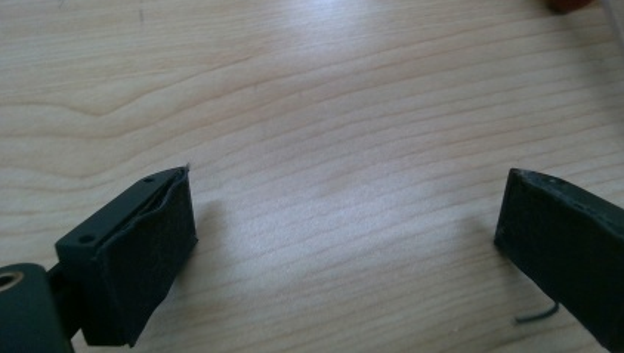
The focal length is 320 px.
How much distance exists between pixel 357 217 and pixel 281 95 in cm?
5.5

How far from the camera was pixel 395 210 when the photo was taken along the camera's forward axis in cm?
10.2

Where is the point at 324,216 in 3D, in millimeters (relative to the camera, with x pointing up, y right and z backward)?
(-13, 4, -102)

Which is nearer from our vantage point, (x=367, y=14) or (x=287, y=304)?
(x=287, y=304)

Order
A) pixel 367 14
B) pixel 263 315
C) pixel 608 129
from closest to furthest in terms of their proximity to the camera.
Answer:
pixel 263 315 → pixel 608 129 → pixel 367 14

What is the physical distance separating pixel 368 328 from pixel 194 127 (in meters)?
0.09

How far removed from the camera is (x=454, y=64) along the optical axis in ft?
0.41

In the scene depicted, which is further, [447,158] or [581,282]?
[447,158]

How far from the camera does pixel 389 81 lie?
123 millimetres

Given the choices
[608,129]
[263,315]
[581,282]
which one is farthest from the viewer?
[608,129]

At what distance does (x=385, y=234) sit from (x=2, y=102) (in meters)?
0.15

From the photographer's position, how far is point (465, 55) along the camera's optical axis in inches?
5.04

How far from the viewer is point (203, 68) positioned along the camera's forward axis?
128mm

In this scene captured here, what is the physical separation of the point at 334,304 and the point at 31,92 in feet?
0.46

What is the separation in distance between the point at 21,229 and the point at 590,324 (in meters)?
0.15

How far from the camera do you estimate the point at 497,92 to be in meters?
0.12

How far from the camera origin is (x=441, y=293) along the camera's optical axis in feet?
0.30

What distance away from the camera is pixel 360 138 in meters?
0.11

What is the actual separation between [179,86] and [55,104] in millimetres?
48

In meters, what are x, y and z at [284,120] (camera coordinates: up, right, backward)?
(0.020, -0.010, -0.117)

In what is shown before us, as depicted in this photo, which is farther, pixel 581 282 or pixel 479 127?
pixel 479 127

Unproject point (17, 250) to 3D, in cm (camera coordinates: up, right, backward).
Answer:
(-2.3, -9.2, -10.0)

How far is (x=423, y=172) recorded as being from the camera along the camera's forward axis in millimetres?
107
